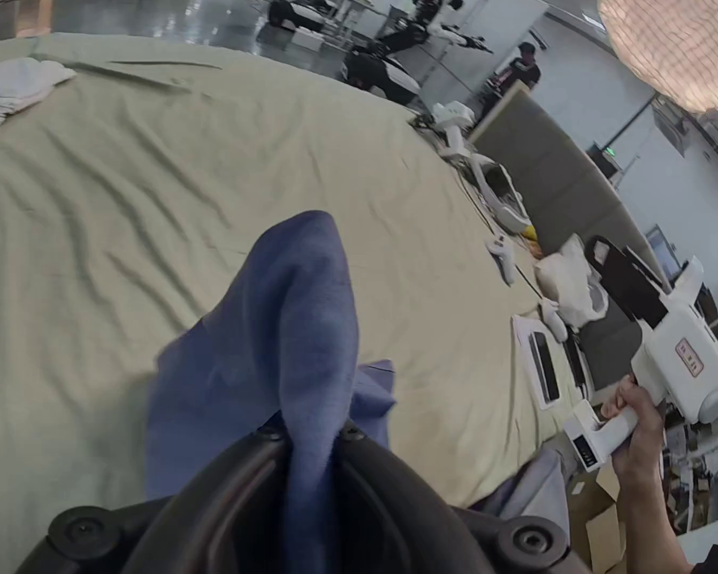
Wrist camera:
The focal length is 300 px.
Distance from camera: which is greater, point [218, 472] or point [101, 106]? Point [101, 106].
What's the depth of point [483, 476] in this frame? 36.3cm.
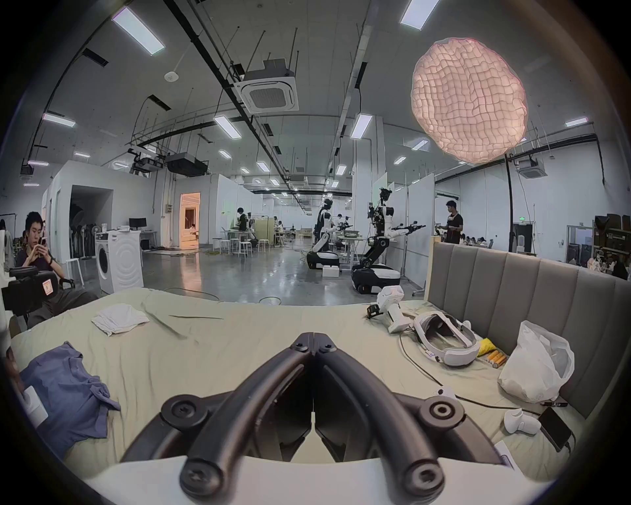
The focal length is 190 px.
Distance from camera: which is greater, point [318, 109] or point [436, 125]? Point [318, 109].
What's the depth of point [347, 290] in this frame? 268.5cm.
